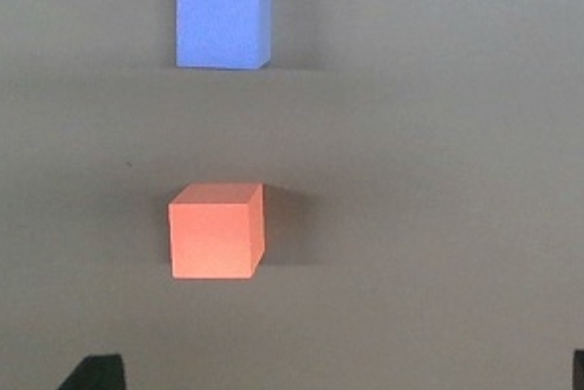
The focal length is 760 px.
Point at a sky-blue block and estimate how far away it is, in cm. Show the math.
Position in the image: (224, 22)
Opposite edges: (177, 27), (269, 27)
Size in pixels = 269 - 177 = 92 px
Real size: about 6.7 cm
Distance = focal length * real size / size in pixels = 760 * 6.7 / 92 = 55.3 cm
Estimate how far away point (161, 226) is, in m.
0.647
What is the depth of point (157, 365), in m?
0.667
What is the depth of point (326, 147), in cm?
63.4
